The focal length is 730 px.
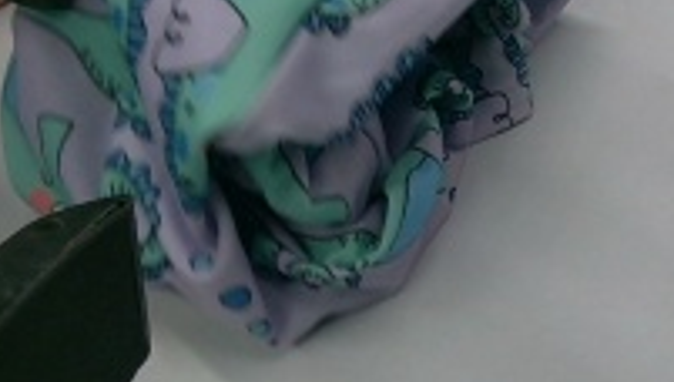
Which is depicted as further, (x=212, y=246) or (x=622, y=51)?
(x=622, y=51)

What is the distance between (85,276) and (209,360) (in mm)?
132

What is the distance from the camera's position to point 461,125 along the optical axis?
8.95 inches

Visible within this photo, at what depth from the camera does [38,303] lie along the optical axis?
0.234 feet

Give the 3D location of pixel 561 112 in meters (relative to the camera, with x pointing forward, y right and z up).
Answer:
(0.233, 0.074, 0.026)

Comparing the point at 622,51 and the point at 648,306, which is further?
the point at 622,51

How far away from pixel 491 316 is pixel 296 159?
0.065 meters

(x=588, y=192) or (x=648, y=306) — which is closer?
(x=648, y=306)

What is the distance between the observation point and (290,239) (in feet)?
0.611

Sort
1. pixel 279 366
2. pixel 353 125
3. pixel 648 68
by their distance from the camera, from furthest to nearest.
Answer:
pixel 648 68, pixel 279 366, pixel 353 125

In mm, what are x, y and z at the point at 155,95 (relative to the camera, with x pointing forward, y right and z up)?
(168, -40, 22)

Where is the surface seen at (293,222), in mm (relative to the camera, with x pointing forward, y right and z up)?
(181, -10, -8)

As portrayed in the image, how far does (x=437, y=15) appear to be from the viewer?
177mm

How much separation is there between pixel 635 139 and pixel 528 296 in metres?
0.066

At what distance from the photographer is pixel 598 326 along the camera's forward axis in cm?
17.6

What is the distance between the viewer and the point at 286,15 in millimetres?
164

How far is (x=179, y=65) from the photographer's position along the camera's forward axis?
16.4 centimetres

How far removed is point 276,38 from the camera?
0.533ft

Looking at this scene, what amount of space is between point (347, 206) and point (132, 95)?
59mm

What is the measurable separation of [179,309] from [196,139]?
8.0 centimetres

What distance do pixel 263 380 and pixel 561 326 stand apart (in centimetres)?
7.9

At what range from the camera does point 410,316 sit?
0.641ft

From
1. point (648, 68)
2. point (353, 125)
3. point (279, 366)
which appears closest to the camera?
point (353, 125)
